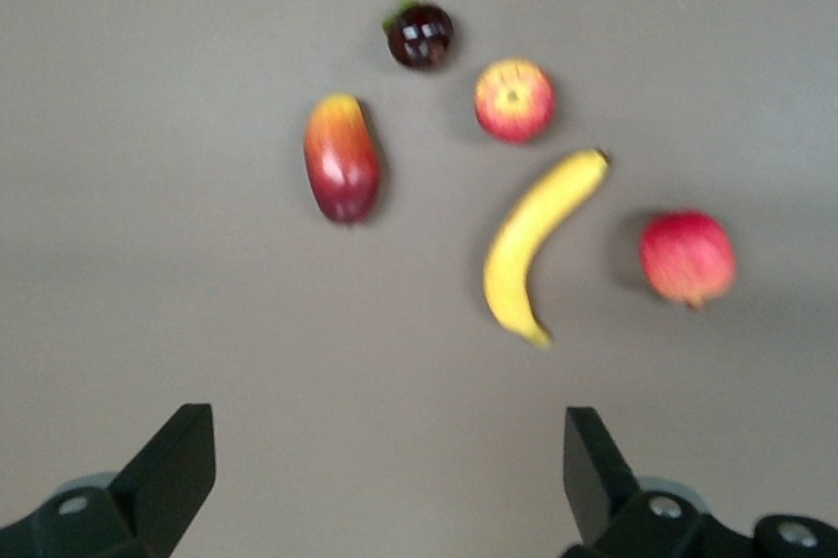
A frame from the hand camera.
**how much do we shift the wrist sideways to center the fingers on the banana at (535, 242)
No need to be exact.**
11 cm right.

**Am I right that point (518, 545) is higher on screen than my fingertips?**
No.

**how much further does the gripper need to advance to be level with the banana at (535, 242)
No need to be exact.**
Roughly 39 cm.

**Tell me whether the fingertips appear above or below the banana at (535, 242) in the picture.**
Below.

